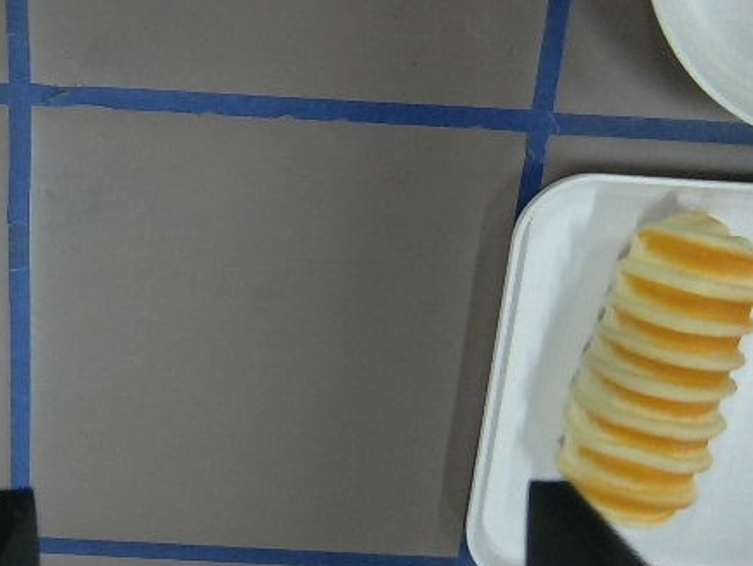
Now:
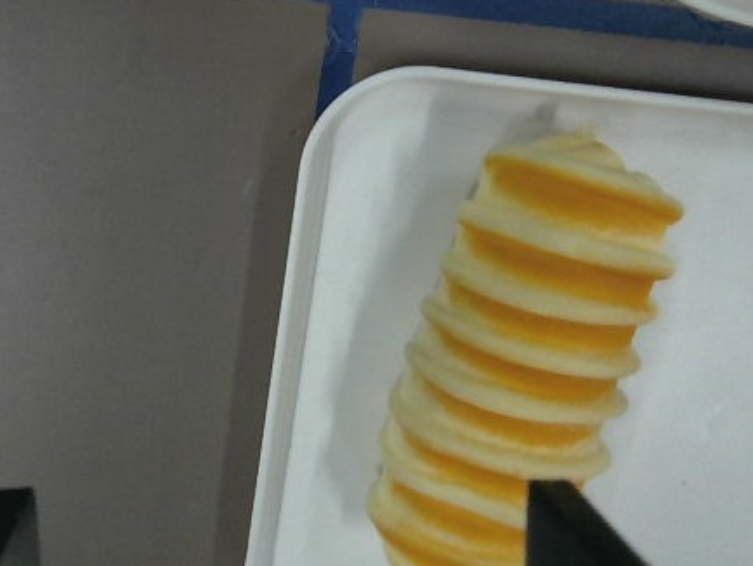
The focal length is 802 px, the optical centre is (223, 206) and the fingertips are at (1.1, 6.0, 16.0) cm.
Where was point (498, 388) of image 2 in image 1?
[656, 380]
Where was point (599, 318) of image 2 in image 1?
[720, 332]
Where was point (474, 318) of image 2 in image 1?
[638, 336]
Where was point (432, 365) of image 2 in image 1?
[609, 368]
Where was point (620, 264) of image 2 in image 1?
[733, 298]
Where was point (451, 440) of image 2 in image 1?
[625, 416]
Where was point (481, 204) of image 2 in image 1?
[640, 262]
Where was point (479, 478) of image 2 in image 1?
[644, 440]
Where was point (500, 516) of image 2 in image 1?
[659, 465]
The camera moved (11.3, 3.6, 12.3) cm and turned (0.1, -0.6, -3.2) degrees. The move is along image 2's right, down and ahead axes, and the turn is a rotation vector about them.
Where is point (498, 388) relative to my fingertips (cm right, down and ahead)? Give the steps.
In image 1: (656, 380)
Lens distortion: small
With the camera's turn undone = (656, 380) rotated by (-0.1, 0.6, 3.2) degrees = (657, 407)
Parallax in x = 657 − 498 = 159 px
Pixels from centre = 657 − 223 = 434 px
Depth = (focal length × move right − pixels from centre × move ahead) / parallax = (802 × 11.3 − 434 × 12.3) / 159 = (9062.6 − 5338.2) / 159 = 3724.4 / 159 = 23.4 cm
Right of the camera = (x − centre x) × depth / focal length = (498 − 223) × 23.4 / 802 = 8.0 cm
Down from the camera = (y − centre y) × depth / focal length = (388 − 206) × 23.4 / 802 = 5.3 cm
Offset = (right, down, depth) − fingertips = (8.0, 5.3, 23.4) − (1.1, 6.0, 16.0) = (6.9, -0.7, 7.4) cm
Between the fingers? no
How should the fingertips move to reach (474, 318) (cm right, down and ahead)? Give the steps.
In image 1: (638, 336)
Lens distortion: small
With the camera's turn undone = (638, 336) rotated by (-0.1, 0.6, 3.2) degrees = (641, 361)
Parallax in x = 641 − 474 = 167 px
Pixels from centre = 641 − 223 = 418 px
Depth = (focal length × move right − pixels from centre × move ahead) / parallax = (802 × 11.3 − 418 × 12.3) / 167 = (9062.6 − 5141.4) / 167 = 3921.2 / 167 = 23.5 cm
Right of the camera = (x − centre x) × depth / focal length = (474 − 223) × 23.5 / 802 = 7.4 cm
Down from the camera = (y − centre y) × depth / focal length = (318 − 206) × 23.5 / 802 = 3.3 cm
Offset = (right, down, depth) − fingertips = (7.4, 3.3, 23.5) − (1.1, 6.0, 16.0) = (6.3, -2.7, 7.5) cm
Between the fingers? no
